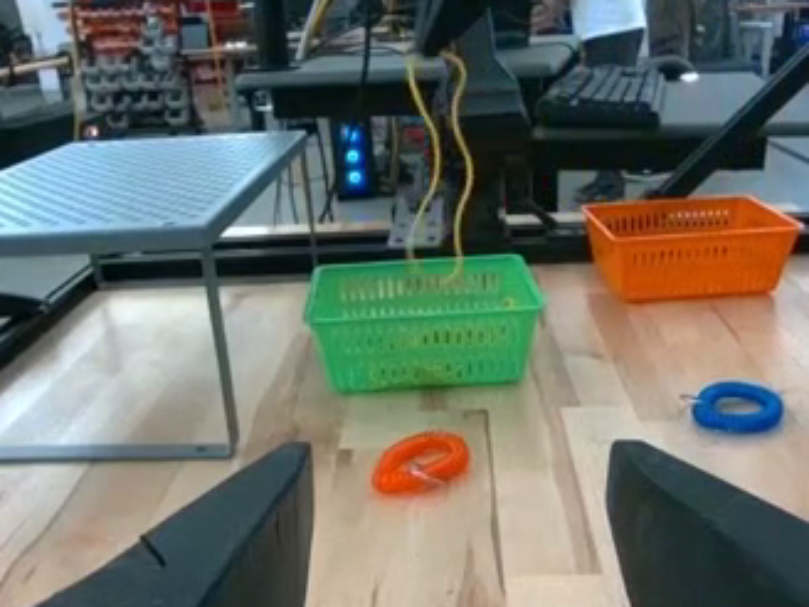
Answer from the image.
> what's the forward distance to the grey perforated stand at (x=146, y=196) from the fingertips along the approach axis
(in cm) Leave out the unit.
38.2
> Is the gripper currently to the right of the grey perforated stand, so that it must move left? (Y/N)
Y
